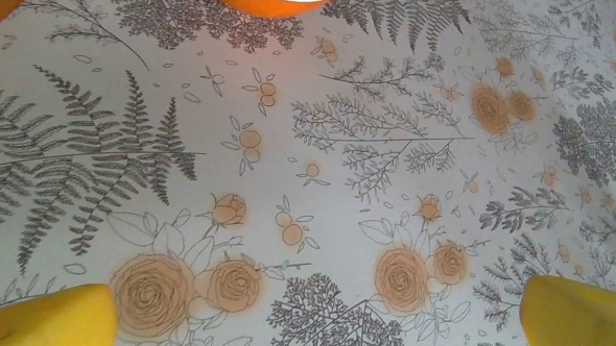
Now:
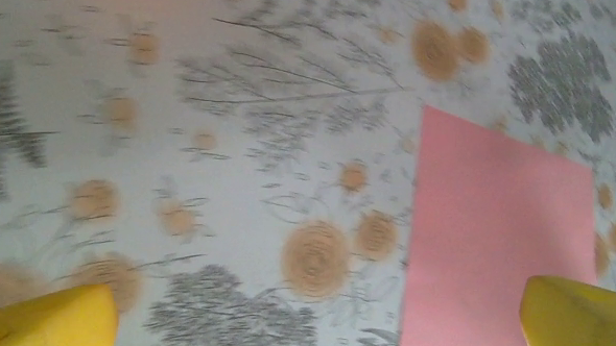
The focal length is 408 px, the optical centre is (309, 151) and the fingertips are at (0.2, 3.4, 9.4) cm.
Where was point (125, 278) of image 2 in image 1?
[252, 277]
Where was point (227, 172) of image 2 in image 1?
[329, 196]
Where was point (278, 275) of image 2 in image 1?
[371, 288]
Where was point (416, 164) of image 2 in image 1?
[480, 202]
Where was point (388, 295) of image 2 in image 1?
[464, 318]
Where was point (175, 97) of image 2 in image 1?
[290, 133]
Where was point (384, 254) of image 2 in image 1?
[458, 280]
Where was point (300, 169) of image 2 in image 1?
[385, 198]
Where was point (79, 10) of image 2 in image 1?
[223, 63]
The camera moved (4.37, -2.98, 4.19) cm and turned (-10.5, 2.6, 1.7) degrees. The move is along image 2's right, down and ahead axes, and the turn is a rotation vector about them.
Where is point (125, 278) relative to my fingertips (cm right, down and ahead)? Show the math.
Match in image 1: (252, 277)
Lens distortion: small
With the camera's turn undone = (252, 277) rotated by (10.5, -2.6, -1.7) degrees = (238, 201)
Parallax in x = 238 − 125 = 113 px
Pixels from centre = 238 − 309 = -71 px
Depth = (focal length × move right − pixels from centre × move ahead) ÷ parallax = (408 × 4.37 − (-71) × 4.19) ÷ 113 = (1782.96 − (-297.49)) ÷ 113 = 2080.45 ÷ 113 = 18.4 cm
Right of the camera = (x − centre x) × depth ÷ focal length = (125 − 309) × 18.4 ÷ 408 = -8.3 cm
Down from the camera = (y − centre y) × depth ÷ focal length = (278 − 151) × 18.4 ÷ 408 = 5.7 cm
From the fingertips = (right, down, depth) − fingertips = (-8.3, 5.7, 18.4) − (0.2, 3.4, 9.4) = (-8.5, 2.3, 9.0) cm
Between the fingers? no
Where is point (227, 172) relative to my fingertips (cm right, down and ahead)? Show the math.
Match in image 1: (329, 196)
Lens distortion: small
With the camera's turn undone = (329, 196) rotated by (10.5, -2.6, -1.7) degrees = (311, 121)
Parallax in x = 311 − 227 = 84 px
Pixels from centre = 311 − 309 = 2 px
Depth = (focal length × move right − pixels from centre × move ahead) ÷ parallax = (408 × 4.37 − 2 × 4.19) ÷ 84 = (1782.96 − 8.38) ÷ 84 = 1774.58 ÷ 84 = 21.1 cm
Right of the camera = (x − centre x) × depth ÷ focal length = (227 − 309) × 21.1 ÷ 408 = -4.2 cm
Down from the camera = (y − centre y) × depth ÷ focal length = (172 − 151) × 21.1 ÷ 408 = 1.1 cm
From the fingertips = (right, down, depth) − fingertips = (-4.2, 1.1, 21.1) − (0.2, 3.4, 9.4) = (-4.4, -2.3, 11.7) cm
Between the fingers? no
